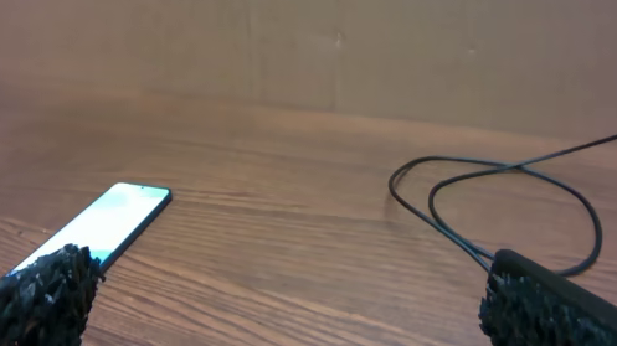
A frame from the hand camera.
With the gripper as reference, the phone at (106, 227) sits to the left.
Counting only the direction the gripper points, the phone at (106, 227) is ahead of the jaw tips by 240 millimetres.
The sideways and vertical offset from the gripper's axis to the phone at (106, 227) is 185 millimetres to the left and 186 millimetres down.
